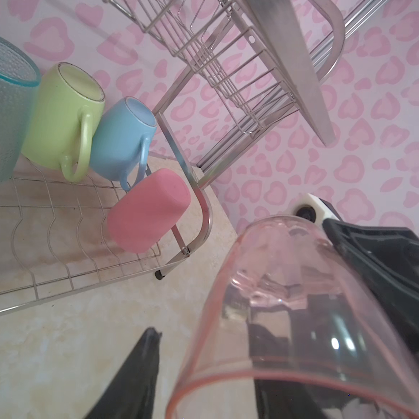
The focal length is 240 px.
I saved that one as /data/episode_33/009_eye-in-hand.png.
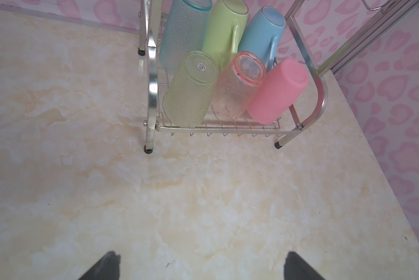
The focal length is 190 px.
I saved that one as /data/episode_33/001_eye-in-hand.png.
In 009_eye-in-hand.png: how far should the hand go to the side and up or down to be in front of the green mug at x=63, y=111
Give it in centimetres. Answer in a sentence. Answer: Go 15.4 centimetres to the left and 5.3 centimetres up.
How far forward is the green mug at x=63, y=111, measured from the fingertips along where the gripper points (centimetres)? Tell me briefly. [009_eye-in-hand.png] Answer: Looks like 22.5 centimetres.
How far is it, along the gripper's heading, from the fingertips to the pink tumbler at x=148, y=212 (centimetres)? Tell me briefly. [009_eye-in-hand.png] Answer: Around 20.3 centimetres forward.
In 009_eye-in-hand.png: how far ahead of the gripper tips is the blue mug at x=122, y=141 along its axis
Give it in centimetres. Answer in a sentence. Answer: It's 28.4 centimetres.
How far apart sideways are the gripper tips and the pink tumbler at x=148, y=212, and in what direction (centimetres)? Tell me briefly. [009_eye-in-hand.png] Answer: Best guess: 6.7 centimetres to the left.
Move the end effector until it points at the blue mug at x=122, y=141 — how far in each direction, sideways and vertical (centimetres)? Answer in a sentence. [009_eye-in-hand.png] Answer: Go 11.2 centimetres to the left and 0.8 centimetres up.
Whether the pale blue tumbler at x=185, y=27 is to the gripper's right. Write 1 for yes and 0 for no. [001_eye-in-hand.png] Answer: 0
